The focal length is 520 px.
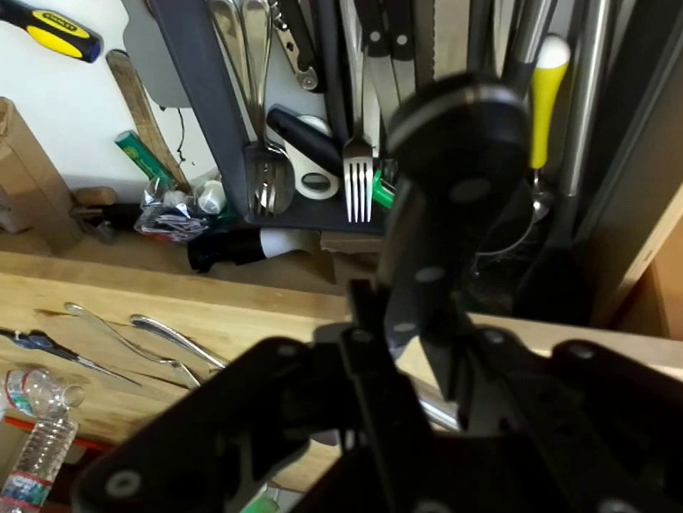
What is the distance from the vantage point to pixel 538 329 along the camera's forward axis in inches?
15.14

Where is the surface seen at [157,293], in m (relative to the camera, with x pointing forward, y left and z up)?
(0.425, 0.154, -0.031)

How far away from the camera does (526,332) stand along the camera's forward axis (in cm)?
38.3

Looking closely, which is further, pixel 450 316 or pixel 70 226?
pixel 70 226

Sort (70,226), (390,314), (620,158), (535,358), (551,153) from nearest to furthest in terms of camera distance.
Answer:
(535,358)
(390,314)
(620,158)
(551,153)
(70,226)

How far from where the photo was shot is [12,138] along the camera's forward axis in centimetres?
54.4

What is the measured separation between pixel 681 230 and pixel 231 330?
0.39m

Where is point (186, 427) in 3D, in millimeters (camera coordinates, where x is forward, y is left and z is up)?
(92, 28, -31)

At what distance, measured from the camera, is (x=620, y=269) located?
0.45m

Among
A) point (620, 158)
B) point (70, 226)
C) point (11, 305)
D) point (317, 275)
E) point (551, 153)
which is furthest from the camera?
point (70, 226)

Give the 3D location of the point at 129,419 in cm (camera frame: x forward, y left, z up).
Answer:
(75.6, 31.7, -24.3)

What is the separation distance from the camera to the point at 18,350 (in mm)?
596

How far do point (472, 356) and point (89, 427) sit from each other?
0.90m

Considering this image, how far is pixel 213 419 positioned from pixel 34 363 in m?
0.64

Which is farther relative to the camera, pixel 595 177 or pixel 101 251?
pixel 101 251

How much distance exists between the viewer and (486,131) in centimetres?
8.8

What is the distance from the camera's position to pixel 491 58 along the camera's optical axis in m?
0.40

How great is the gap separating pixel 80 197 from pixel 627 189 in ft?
1.96

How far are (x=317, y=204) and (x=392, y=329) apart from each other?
16.24 inches

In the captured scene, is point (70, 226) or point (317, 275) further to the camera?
point (70, 226)

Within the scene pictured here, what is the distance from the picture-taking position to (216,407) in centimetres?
9.8

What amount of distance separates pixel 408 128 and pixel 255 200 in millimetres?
460

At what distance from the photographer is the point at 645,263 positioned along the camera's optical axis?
427mm
